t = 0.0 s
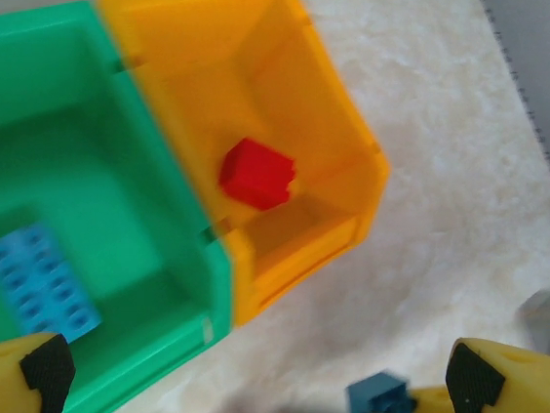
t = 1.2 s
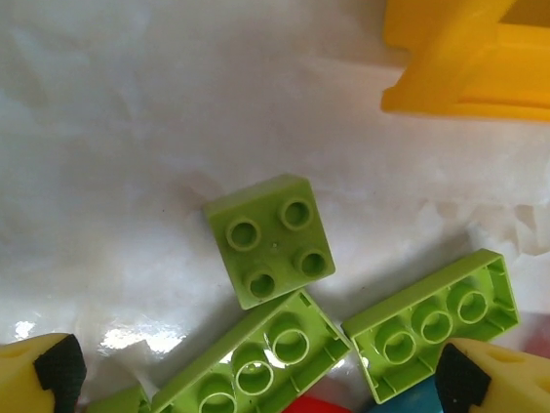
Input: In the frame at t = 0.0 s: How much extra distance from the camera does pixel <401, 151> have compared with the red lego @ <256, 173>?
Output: 11.7 cm.
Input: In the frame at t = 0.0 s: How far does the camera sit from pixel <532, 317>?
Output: 14.8 cm.
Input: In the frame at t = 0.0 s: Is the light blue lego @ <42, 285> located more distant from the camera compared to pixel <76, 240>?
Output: No.
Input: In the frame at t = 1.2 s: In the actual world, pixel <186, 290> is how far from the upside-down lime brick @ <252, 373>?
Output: 3.7 cm.
